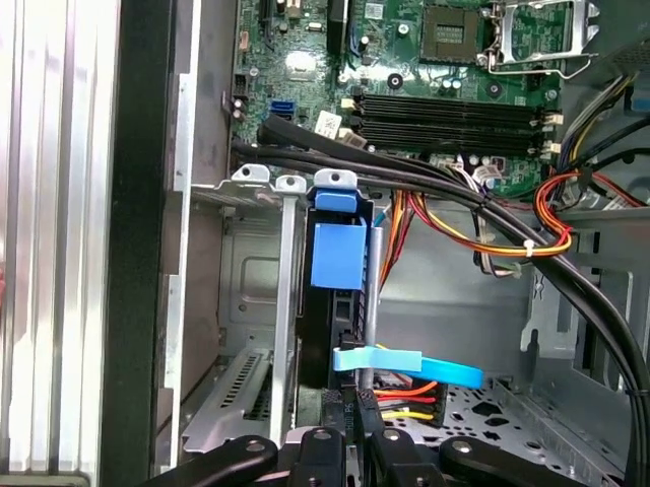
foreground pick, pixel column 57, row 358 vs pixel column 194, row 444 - pixel column 194, row 444
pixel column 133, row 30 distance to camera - 142 millimeters
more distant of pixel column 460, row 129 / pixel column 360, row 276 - pixel column 460, row 129
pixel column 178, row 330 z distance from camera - 155 millimeters
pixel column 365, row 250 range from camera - 167 millimeters
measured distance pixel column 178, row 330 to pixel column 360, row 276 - 74 millimeters
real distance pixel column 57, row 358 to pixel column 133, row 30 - 292 millimeters
